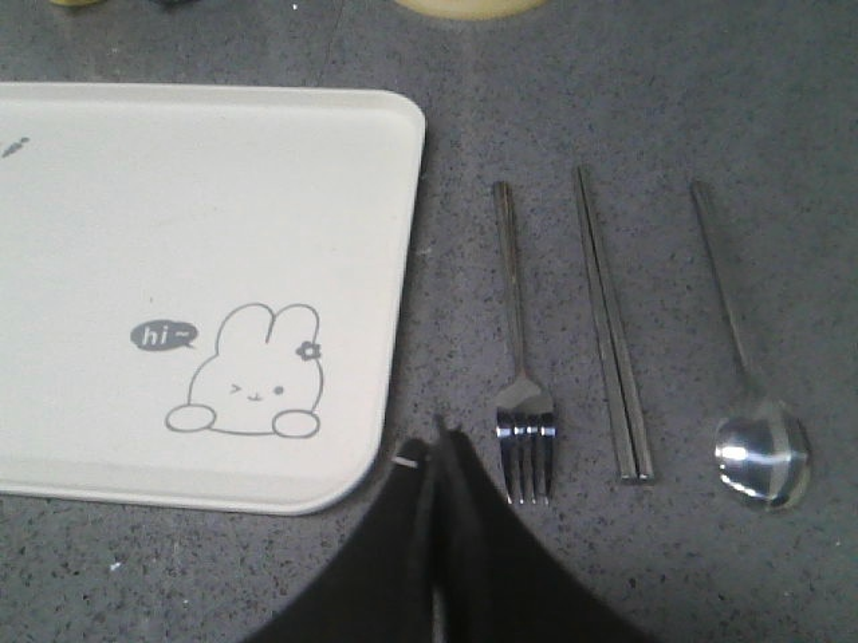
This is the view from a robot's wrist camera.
**Question:** Which direction, right or left, is a sideways-moving arm going if it passes over the fork seen at [526, 429] before the spoon handle seen at [701, 193]?
(A) right (B) left
**Answer:** (A)

**Question:** In a copy of this image mirrored top-to-bottom, is the fork seen at [526, 429] to the right or left of the spoon handle seen at [701, 193]?
(A) right (B) left
**Answer:** (B)

**Question:** Counting pixel columns from the left edge, does the white plate seen at [204, 240] come before the middle column?
(A) yes (B) no
**Answer:** (A)

